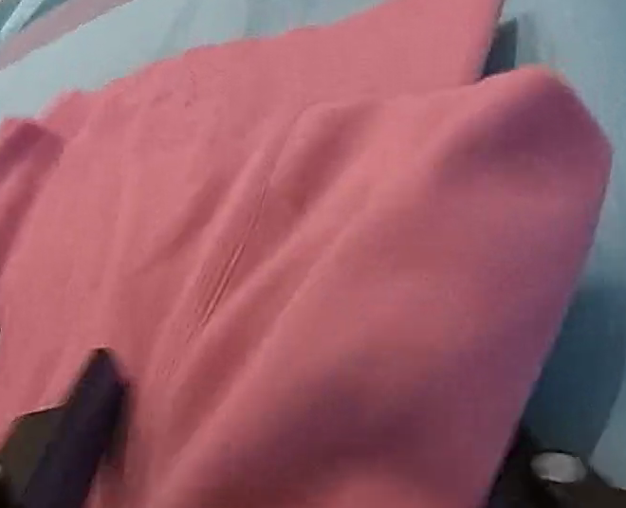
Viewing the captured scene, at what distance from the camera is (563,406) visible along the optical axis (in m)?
0.095

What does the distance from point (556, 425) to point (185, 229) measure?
0.095m

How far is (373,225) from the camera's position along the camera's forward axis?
0.091 meters

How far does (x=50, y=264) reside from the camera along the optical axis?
0.167m

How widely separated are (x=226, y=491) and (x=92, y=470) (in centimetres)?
3.1

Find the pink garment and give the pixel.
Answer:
[276,276]

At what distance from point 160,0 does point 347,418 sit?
0.277 m

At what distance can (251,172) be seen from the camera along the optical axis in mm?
136

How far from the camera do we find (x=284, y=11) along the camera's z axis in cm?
20.8

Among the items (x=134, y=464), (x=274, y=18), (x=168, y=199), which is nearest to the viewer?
(x=134, y=464)

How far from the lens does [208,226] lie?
0.136 m

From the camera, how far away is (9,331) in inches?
6.21

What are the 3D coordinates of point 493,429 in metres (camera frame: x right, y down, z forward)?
(0.027, 0.027, 0.083)

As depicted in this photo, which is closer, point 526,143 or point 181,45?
point 526,143

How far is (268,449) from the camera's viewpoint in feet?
0.273

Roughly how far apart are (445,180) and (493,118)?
0.014 metres

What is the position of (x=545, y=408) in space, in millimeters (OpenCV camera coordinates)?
(42, 28, 97)

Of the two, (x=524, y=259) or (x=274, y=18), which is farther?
(x=274, y=18)
